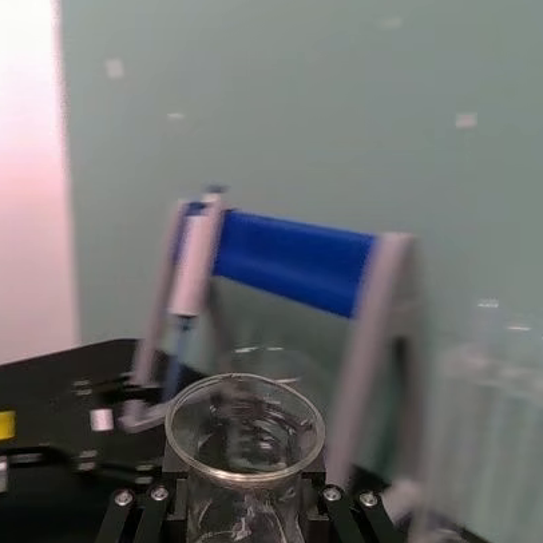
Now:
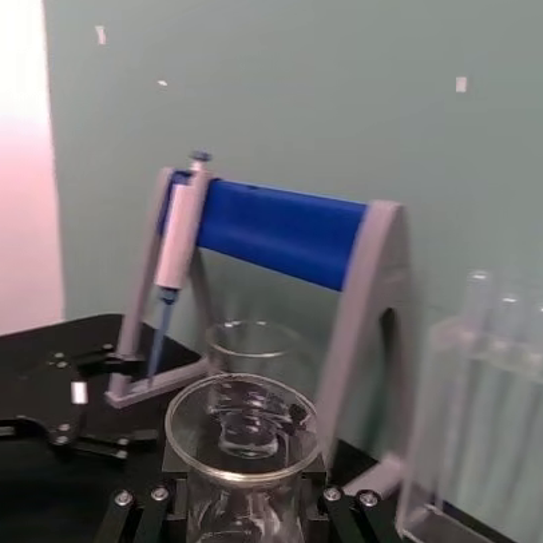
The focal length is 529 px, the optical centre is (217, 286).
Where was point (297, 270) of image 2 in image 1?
[311, 299]
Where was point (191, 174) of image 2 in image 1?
[205, 205]
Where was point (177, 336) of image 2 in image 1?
[193, 363]
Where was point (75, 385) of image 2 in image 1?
[97, 413]
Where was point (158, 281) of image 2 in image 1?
[173, 309]
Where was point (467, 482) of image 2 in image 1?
[482, 506]
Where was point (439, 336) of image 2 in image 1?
[450, 363]
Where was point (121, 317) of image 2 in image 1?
[135, 342]
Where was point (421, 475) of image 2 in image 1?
[436, 499]
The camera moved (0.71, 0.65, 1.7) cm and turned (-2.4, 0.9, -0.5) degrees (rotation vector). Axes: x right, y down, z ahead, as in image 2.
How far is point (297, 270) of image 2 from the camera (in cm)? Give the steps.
Match in image 1: (311, 299)
Lens distortion: small
With the camera's turn undone = (311, 299) rotated by (2.4, -0.9, 0.5) degrees = (302, 278)
Shift in y = 278 - 270 = 8 px, too small to triangulate
Estimated depth ≈ 43.7 cm
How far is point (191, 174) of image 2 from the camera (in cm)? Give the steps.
Match in image 1: (205, 205)
Lens distortion: small
With the camera's turn undone = (205, 205) rotated by (2.4, -0.9, 0.5) degrees = (197, 182)
Shift in y = 182 - 174 = 8 px, too small to triangulate
Estimated depth ≈ 51.6 cm
